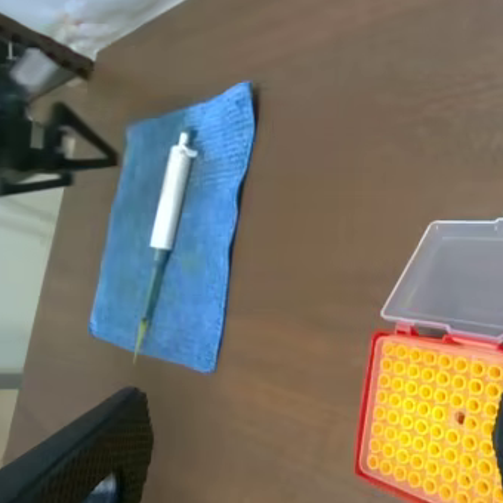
- In the wrist cam view, is the tip box at [472, 419] up or down from where the gripper points, and by how much, in m? Round it.
- 0.11 meters down relative to the gripper axis.
- On which side, left or right, of the fingers is the cloth at [198, 258]?
- It's left for the cloth at [198, 258].
- lateral delta fingertips to the tip box at [472, 419]
(in m) Round it.
- My estimate is 0.07 meters to the right.
